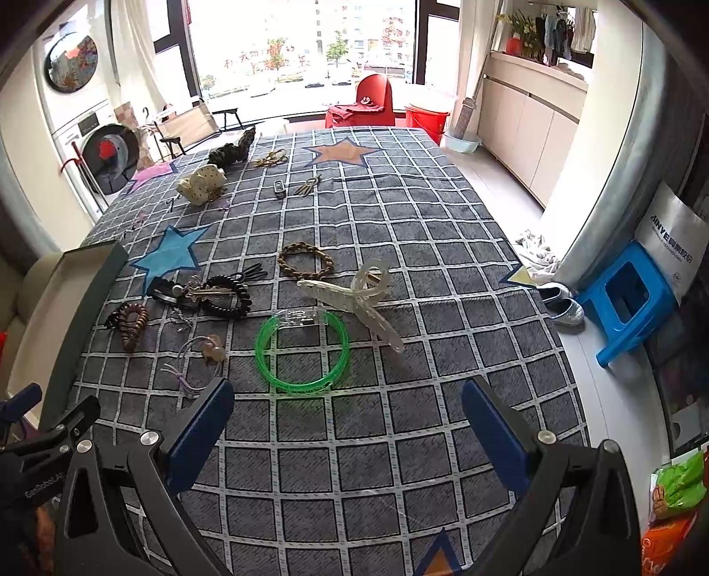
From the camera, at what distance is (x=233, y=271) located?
0.280m

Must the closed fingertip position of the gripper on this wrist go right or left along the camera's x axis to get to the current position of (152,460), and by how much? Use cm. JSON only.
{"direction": "left", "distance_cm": 5.6}

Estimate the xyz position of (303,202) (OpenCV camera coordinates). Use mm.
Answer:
(-59, -137, 351)

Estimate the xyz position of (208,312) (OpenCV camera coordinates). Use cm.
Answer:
(-13.8, 1.0, 24.8)

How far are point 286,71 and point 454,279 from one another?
2193mm

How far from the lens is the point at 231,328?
238mm

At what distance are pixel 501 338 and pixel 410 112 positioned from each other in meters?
1.877

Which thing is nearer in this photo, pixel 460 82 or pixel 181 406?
pixel 181 406

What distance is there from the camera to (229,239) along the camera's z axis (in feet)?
1.025

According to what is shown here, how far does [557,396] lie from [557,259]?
1.193 meters

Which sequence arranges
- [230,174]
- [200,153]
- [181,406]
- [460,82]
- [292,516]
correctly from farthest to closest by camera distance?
[460,82] > [200,153] > [230,174] > [181,406] > [292,516]

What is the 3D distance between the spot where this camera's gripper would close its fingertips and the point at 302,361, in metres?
0.097

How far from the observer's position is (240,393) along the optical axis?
0.202 metres

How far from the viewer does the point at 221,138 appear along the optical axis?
4.607 ft

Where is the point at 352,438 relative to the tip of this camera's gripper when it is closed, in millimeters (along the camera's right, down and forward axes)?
(3, 62, 51)

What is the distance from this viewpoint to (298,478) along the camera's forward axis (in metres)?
0.163

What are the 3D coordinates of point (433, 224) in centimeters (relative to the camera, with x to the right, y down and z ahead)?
(10.6, -9.6, 31.5)

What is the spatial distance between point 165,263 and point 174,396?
0.186 m

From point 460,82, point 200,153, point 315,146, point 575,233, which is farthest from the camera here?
point 460,82

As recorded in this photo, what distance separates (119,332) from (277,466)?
240 millimetres

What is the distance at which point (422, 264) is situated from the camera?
27.7 cm

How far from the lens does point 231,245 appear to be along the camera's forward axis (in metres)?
0.305

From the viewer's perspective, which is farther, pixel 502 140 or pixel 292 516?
pixel 502 140

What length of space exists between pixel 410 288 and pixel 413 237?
7.6cm

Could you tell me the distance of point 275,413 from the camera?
0.192 metres

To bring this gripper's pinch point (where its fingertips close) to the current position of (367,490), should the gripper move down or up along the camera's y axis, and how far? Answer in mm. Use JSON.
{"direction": "down", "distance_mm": 94}

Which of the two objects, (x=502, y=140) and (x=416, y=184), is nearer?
(x=416, y=184)
